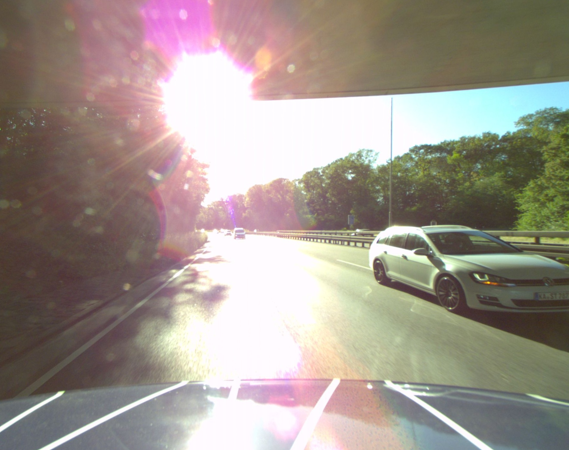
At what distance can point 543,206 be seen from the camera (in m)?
47.6

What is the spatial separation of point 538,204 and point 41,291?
5222cm

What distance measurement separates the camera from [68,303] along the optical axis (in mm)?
5939

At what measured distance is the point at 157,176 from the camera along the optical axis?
27.3 m

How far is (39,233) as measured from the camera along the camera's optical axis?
1035cm

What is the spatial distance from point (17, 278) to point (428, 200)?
89306mm

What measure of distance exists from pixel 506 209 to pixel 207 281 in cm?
7422

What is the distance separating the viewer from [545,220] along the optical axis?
132ft

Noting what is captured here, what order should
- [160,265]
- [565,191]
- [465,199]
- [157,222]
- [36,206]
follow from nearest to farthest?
[160,265]
[36,206]
[157,222]
[565,191]
[465,199]

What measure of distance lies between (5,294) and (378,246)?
9.89 m

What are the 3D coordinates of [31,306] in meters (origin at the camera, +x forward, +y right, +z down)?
(5.42, -5.43, 1.73)

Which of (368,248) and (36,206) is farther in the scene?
(36,206)

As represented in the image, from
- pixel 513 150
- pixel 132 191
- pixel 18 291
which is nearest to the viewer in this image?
pixel 18 291

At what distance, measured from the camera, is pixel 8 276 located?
721 centimetres

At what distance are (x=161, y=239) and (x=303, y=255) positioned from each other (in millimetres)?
8461

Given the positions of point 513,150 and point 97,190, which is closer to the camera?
point 97,190

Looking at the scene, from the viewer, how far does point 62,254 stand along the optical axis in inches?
401

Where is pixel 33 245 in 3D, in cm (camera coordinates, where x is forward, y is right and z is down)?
(943, -931, 74)

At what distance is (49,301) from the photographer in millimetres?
5879

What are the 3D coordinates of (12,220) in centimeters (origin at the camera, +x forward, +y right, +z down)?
(989, -1070, -18)

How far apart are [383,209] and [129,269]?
80.8m

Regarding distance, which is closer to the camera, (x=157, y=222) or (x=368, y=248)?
(x=368, y=248)

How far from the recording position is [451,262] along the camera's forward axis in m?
7.26
